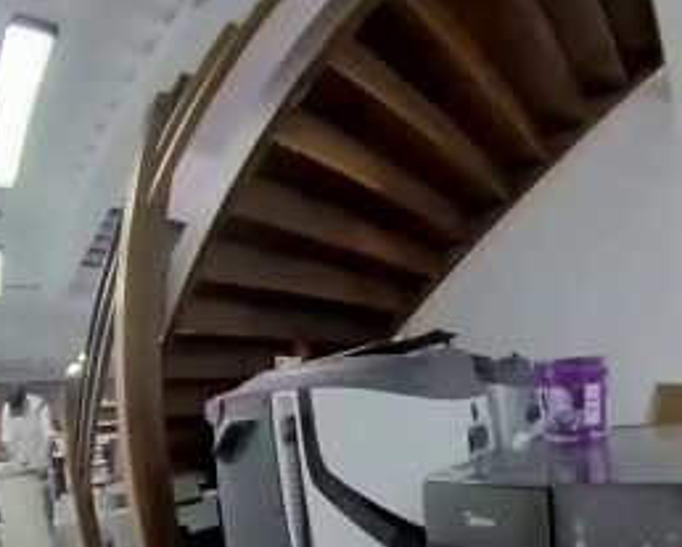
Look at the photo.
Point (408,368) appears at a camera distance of 0.9m.
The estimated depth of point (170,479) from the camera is 1.5m.
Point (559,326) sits 1.7m from the camera.
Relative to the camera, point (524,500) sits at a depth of 0.4m.
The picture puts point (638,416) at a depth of 1.3m.
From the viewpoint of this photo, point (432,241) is 2.2m away.
